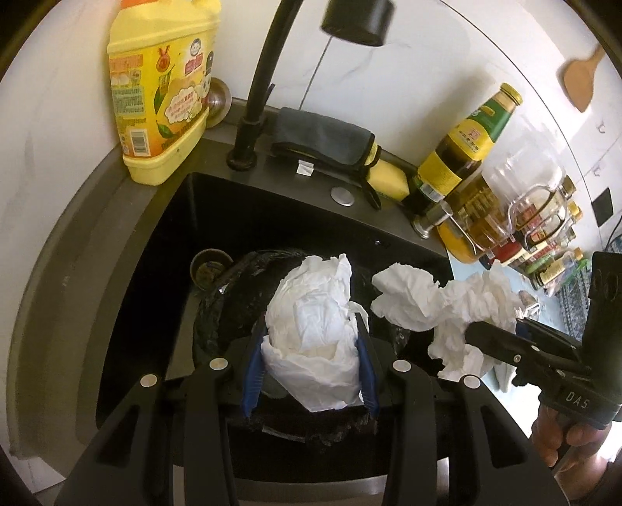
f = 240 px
Estimate depth: the detergent jug at (x=163, y=90). Report lengths in mm.
Answer: 142 mm
Give an estimate of the distance between the dark sink at (x=163, y=273) and the detergent jug at (x=163, y=90). Report lengths in mm.
Answer: 206 mm
At what distance from the camera does the dark sink at (x=163, y=273) appear in mm?
Answer: 252 mm
Looking at this photo, what's the depth of point (x=216, y=328) in mm?
Answer: 231 mm
Can you measure point (x=400, y=64) to point (x=287, y=60) in mm?
Answer: 156 mm
